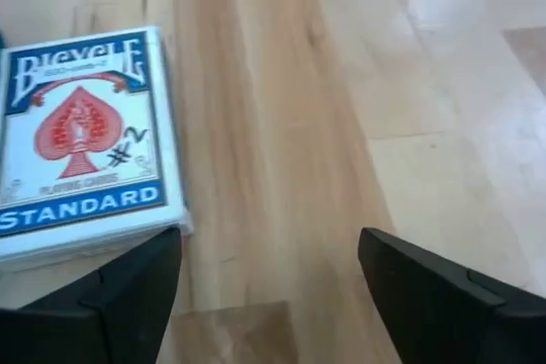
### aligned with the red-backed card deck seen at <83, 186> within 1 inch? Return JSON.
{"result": false}

